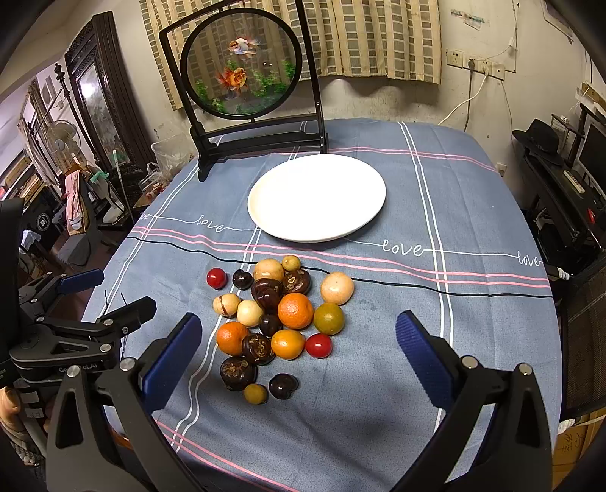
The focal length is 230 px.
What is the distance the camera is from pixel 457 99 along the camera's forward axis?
77.4 centimetres

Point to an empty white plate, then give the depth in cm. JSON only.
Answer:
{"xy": [317, 197], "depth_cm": 44.3}

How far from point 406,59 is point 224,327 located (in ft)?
3.504

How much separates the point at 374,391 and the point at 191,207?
52.5 cm

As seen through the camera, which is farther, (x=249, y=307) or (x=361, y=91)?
(x=361, y=91)

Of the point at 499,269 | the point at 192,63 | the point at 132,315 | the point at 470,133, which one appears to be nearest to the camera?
the point at 132,315

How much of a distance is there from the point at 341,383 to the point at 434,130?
2.220 feet

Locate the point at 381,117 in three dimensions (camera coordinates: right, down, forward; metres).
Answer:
(0.418, -0.666, 1.008)

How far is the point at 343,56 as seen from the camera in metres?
0.753

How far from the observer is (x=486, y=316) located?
0.232 metres

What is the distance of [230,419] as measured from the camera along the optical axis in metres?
0.219

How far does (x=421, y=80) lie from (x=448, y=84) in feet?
0.660

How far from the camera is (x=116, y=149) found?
3.940 feet

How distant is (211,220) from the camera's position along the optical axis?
46.5cm

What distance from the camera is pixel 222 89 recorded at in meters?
0.453

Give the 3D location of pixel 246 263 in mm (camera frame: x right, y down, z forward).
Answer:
(-90, 27, 384)

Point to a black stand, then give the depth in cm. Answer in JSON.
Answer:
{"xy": [242, 60], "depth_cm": 39.3}

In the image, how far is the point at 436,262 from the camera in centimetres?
30.8

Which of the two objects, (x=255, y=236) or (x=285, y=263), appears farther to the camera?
(x=255, y=236)
